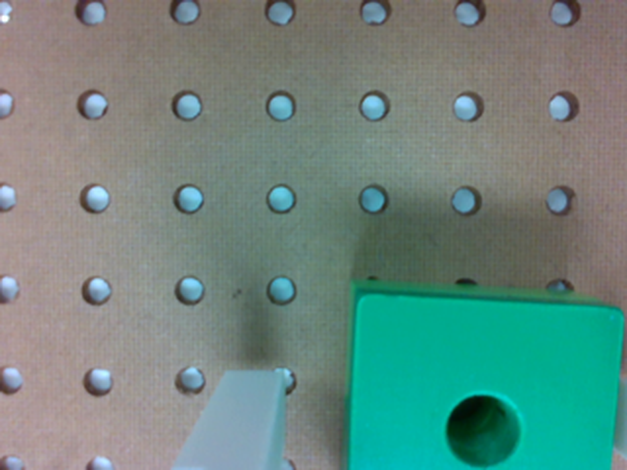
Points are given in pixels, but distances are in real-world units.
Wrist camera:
The Euclidean distance from the point at [46, 292] to the point at [283, 20] measures 10 cm.
By my estimate, the point at [610, 261] is 16 cm from the camera.
The point at [46, 292] is at a depth of 16 cm.
Relative to the camera, the point at [4, 386] sits at a depth of 16 cm.
